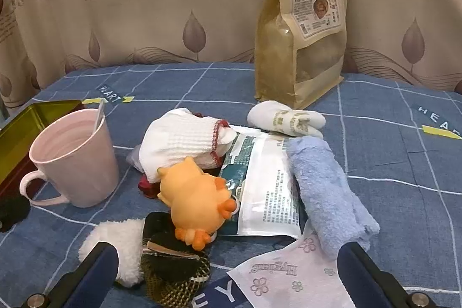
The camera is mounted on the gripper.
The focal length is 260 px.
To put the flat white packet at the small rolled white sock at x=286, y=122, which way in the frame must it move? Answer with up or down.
Up
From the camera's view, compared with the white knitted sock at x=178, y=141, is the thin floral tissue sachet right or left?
Right
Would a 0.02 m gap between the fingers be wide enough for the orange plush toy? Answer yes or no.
No
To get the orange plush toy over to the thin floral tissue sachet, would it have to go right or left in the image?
Right
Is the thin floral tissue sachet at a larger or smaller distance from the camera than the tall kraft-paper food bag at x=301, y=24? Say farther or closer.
Closer
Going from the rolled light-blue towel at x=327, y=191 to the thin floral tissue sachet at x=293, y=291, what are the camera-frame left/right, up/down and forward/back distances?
0.029 m to the left, 0.067 m down, 0.023 m back
